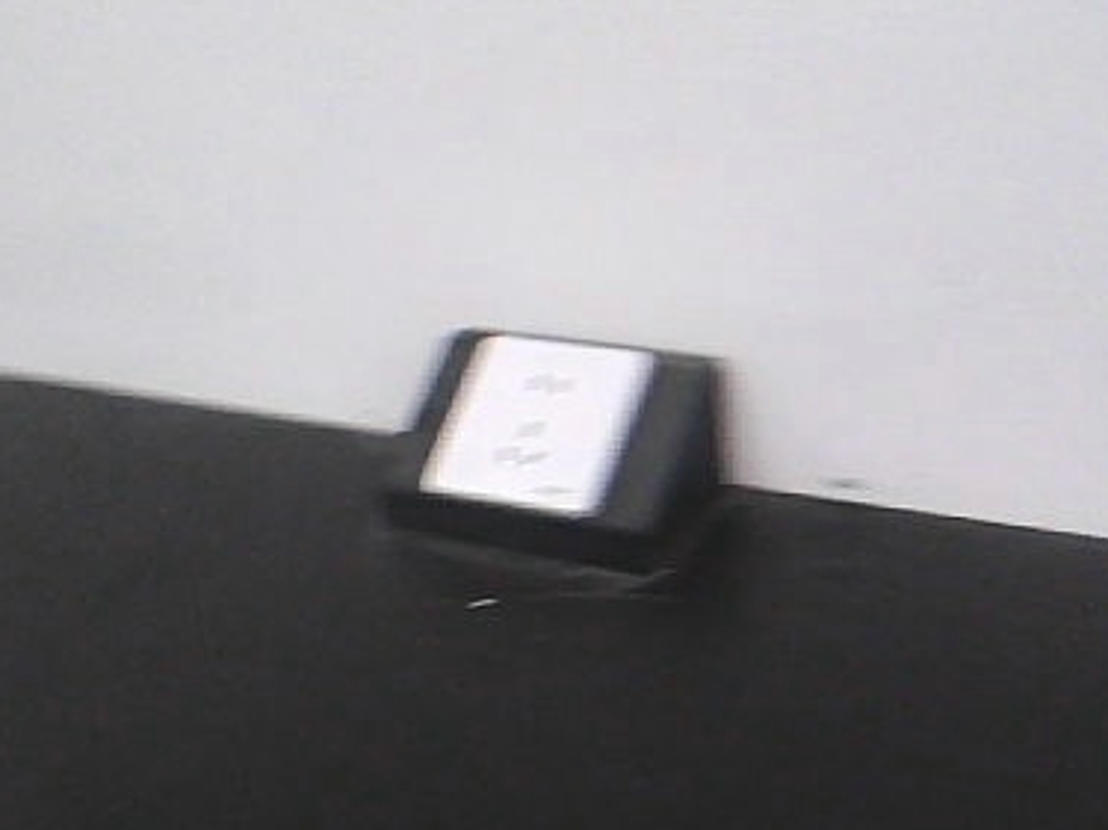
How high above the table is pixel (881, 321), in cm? It's 11.7 cm up.
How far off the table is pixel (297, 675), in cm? It's 0.0 cm up.
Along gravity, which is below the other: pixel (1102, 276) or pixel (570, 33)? It's pixel (1102, 276).
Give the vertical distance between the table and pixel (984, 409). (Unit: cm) Its height is 7.9 cm.
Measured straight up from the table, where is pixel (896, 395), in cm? Its height is 8.1 cm.
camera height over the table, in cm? It's 37.4 cm up.
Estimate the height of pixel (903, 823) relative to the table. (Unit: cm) It's 0.0 cm up.
